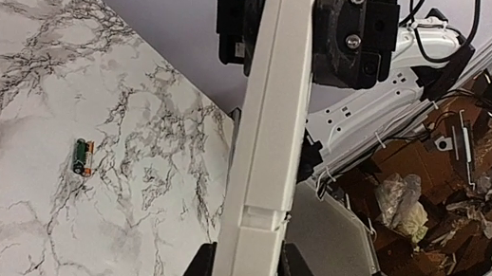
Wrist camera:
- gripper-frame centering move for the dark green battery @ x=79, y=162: 0.18 m left / 0.11 m down
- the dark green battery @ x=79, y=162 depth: 0.31 m
